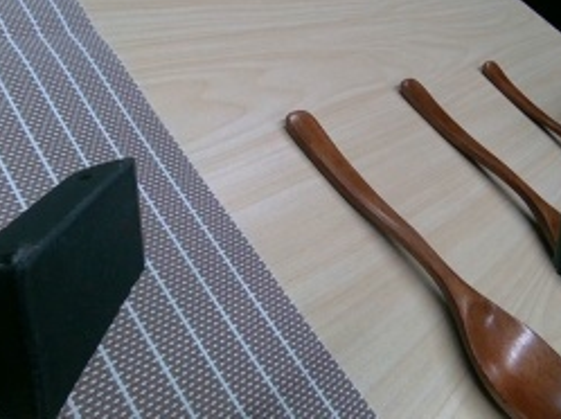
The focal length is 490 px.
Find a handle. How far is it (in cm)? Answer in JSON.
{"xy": [305, 129], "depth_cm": 24.0}
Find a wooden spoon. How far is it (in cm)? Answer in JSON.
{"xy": [532, 384], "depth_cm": 18.1}
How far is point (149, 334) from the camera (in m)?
0.15
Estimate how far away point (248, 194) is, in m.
0.21
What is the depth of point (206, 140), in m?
0.22
